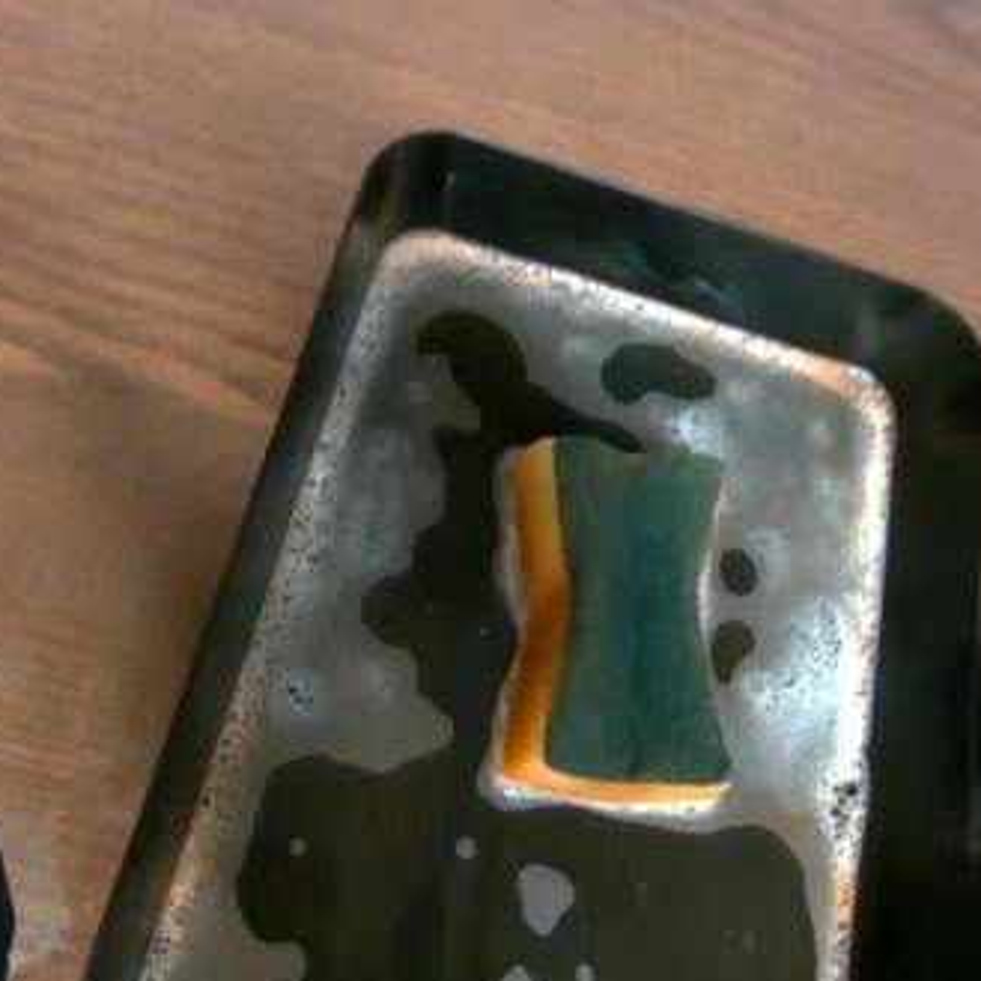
Verify: TCP axis passes within 4 centimetres of the sponge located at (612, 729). True or false?
Answer:
false
Moving forward 6.2 centimetres along where it's aimed, does the hand stay short of the sponge? True or false?
Answer:
true
